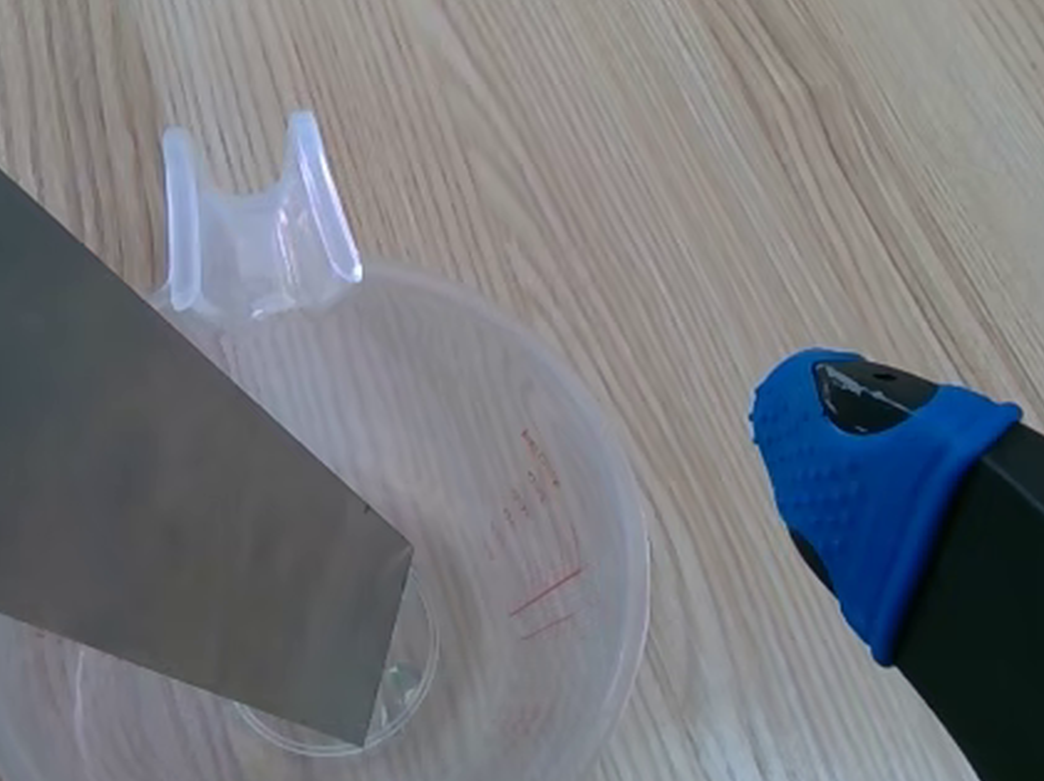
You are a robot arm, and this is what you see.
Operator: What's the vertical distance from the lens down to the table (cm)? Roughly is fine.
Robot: It's 23 centimetres up.
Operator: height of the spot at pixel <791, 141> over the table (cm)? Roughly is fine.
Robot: Its height is 0 centimetres.
